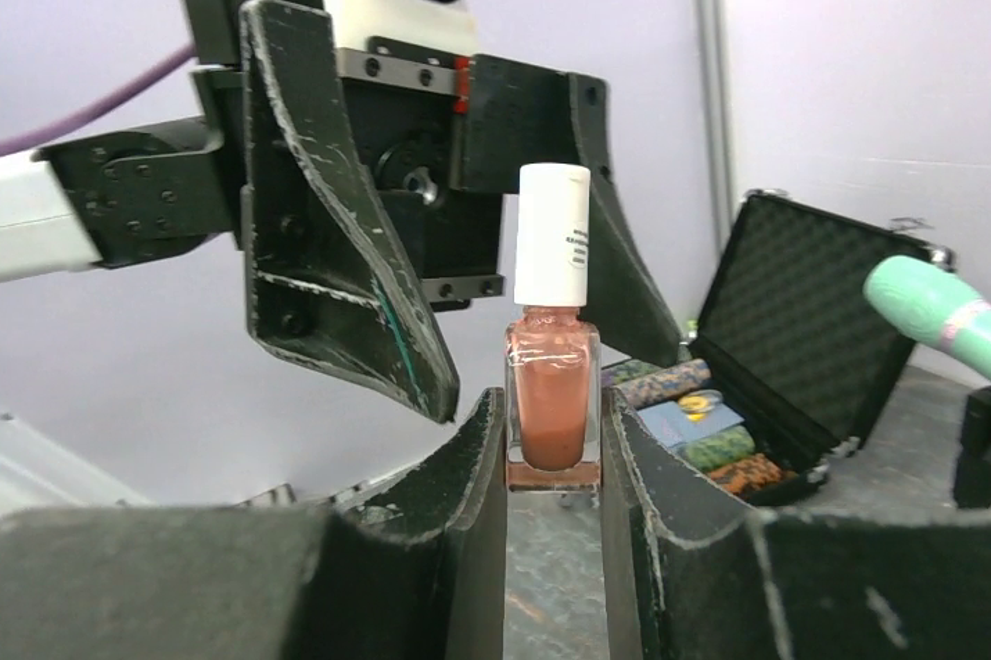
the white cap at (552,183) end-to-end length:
0.031 m
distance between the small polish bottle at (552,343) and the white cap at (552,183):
0.035 m
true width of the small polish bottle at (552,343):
0.018 m
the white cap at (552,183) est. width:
0.015 m
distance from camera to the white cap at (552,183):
0.128 m
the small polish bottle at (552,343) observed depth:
0.122 m
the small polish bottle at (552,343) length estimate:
0.069 m
